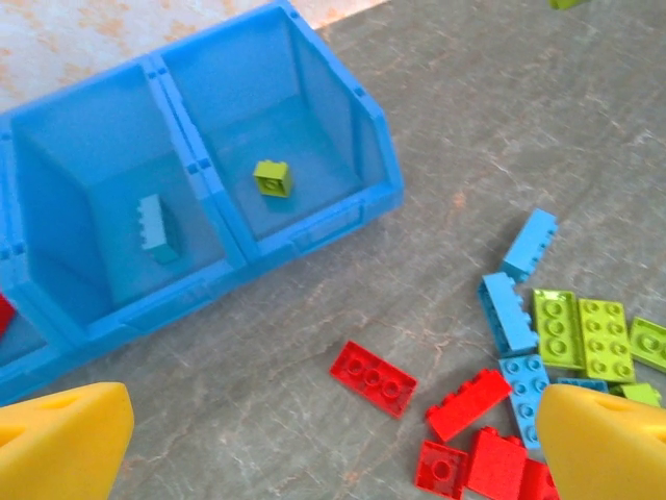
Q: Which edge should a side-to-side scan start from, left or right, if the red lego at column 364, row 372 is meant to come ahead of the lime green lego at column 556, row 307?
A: Left
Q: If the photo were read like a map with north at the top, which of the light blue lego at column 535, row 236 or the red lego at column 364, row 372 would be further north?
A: The light blue lego
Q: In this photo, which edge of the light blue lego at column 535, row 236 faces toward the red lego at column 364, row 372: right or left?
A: Left
